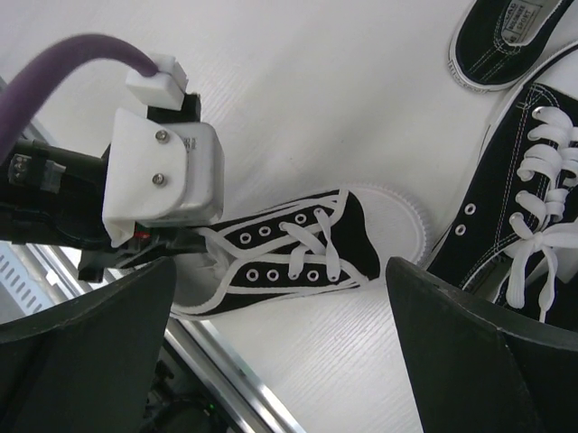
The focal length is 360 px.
Prompt: How far from the camera would you say pixel (538, 411) is?
Response: 63 millimetres

Prompt: Which is further off, pixel (163, 291) or pixel (32, 87)?
Response: pixel (163, 291)

Prompt: Identify the one closer to the camera: pixel (130, 130) or pixel (15, 383).
Response: pixel (15, 383)

Prompt: Can you measure pixel (459, 405) to pixel (130, 130)?
Response: 150 millimetres

Prompt: How far off is pixel (309, 412) from whoever took this picture?
Response: 333 millimetres

Prompt: Camera distance of pixel (459, 405)?
Response: 89 millimetres

Prompt: What distance is there between pixel (309, 412) and pixel (32, 87)?
Response: 341 millimetres

